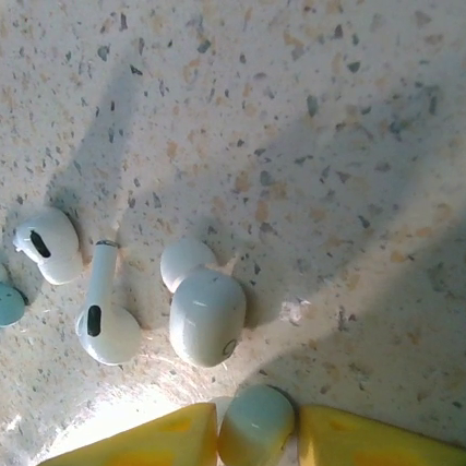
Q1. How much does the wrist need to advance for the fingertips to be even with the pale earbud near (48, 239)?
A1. 4 cm

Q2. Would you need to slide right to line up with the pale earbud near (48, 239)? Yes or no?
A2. No

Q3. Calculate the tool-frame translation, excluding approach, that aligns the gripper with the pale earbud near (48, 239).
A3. 6 cm to the left, then 3 cm up

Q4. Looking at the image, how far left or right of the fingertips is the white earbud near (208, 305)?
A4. 1 cm to the left

